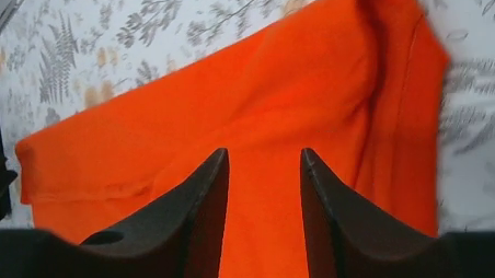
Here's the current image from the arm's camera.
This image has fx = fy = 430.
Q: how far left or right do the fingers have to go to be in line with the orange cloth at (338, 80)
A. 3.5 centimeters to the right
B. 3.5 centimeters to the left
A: A
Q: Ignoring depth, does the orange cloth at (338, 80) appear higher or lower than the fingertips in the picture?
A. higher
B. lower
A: A
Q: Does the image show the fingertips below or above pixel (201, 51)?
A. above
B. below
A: B
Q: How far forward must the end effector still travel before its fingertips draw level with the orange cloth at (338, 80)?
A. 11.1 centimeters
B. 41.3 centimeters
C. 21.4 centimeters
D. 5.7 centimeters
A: D
